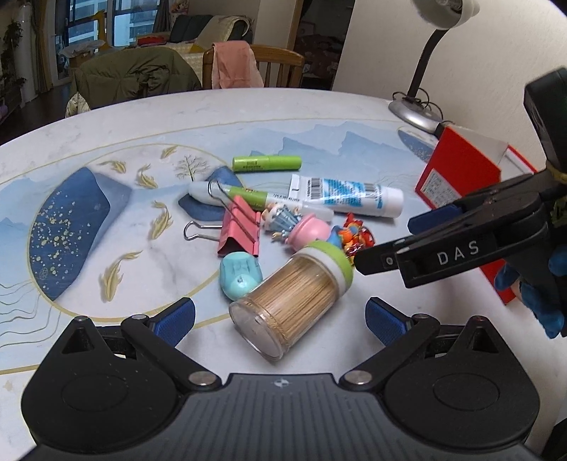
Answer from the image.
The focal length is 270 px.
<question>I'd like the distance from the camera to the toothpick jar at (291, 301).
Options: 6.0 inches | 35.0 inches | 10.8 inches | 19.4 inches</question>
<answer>6.0 inches</answer>
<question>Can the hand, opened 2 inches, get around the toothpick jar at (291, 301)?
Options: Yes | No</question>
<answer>Yes</answer>
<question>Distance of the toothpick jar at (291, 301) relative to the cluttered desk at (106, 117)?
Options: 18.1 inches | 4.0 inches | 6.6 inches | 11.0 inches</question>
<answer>18.1 inches</answer>
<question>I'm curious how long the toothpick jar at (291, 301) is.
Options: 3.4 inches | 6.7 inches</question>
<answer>3.4 inches</answer>
